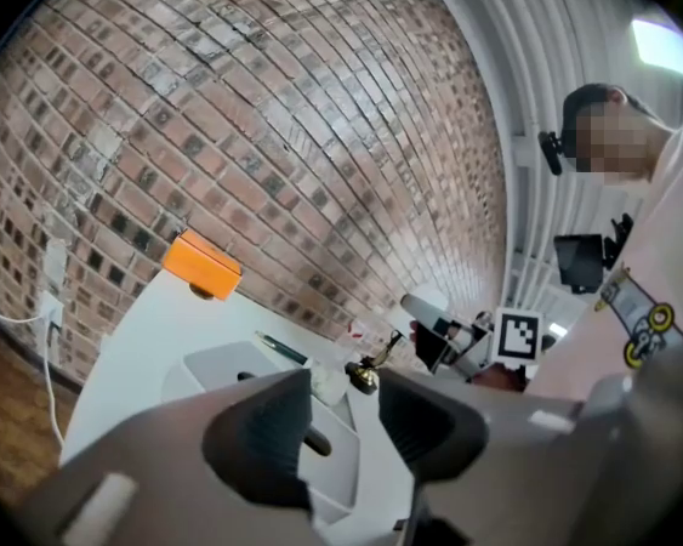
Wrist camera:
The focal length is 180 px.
Please report the distance between the lens and pixel (331, 169). Use inches.
Answer: 18.4 inches
Give the depth of pixel (185, 360) relative to the camera. Use inches.
Answer: 6.9 inches
Quick one: depth of pixel (364, 306)? Use inches.
Answer: 28.8 inches
Tell me the distance from the camera to pixel (371, 170). Use inches.
Answer: 20.7 inches
How far does the camera sit from pixel (198, 198)? Use inches.
Answer: 13.3 inches
For the log: distance between pixel (198, 198) and pixel (331, 169)? Use inches.
Answer: 13.5 inches
What depth would a depth sensor at the camera report for pixel (345, 159)? Use inches.
Answer: 18.6 inches
